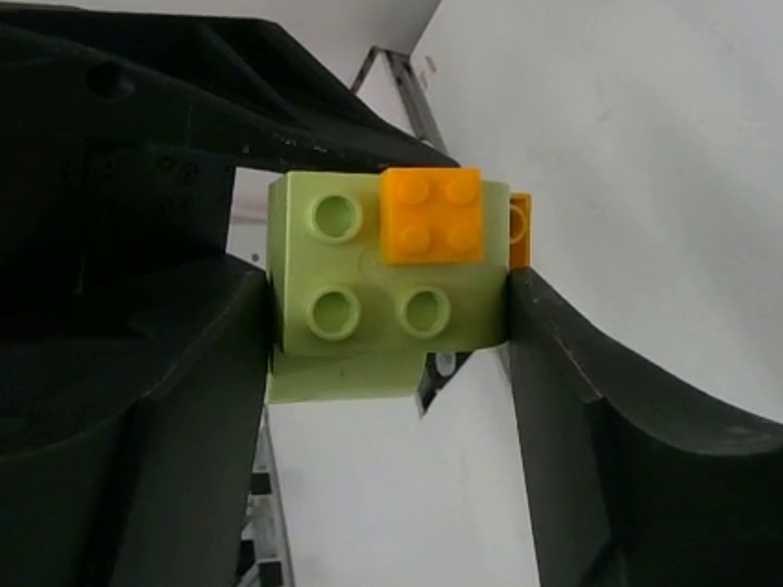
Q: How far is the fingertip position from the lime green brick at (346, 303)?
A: 2.4 cm.
